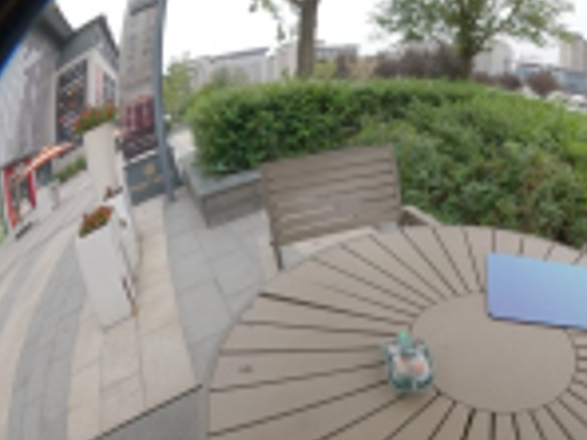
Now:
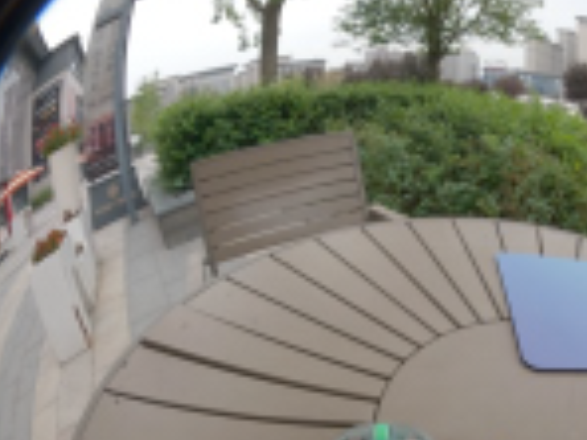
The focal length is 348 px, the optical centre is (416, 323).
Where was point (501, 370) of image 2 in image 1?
[476, 318]
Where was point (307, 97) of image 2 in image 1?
[344, 93]
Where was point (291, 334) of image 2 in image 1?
[362, 294]
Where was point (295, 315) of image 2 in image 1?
[363, 283]
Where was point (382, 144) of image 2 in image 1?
[415, 144]
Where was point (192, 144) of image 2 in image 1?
[235, 132]
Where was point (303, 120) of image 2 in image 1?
[340, 115]
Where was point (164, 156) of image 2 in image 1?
[206, 142]
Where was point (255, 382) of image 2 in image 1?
[344, 316]
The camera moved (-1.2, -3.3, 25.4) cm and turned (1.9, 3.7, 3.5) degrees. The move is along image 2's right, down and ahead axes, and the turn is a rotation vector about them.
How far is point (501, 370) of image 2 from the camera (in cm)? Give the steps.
In image 1: (476, 318)
Lens distortion: small
Corrected for the turn = (476, 318) rotated by (-1.9, -3.7, -3.5) degrees = (453, 327)
Parallax in x = 453 − 501 = -48 px
Pixels from centre = 453 − 416 = 37 px
Depth = (focal length × move right − pixels from centre × move ahead) ÷ parallax = (348 × (-1.2) − 37 × 25.4) ÷ (-48) = (-417.6 − 939.8) ÷ (-48) = -1357.4 ÷ (-48) = 28.3 cm
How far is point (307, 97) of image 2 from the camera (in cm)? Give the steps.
In image 1: (344, 93)
Lens distortion: too large to triangulate
Depth ≈ 272.5 cm
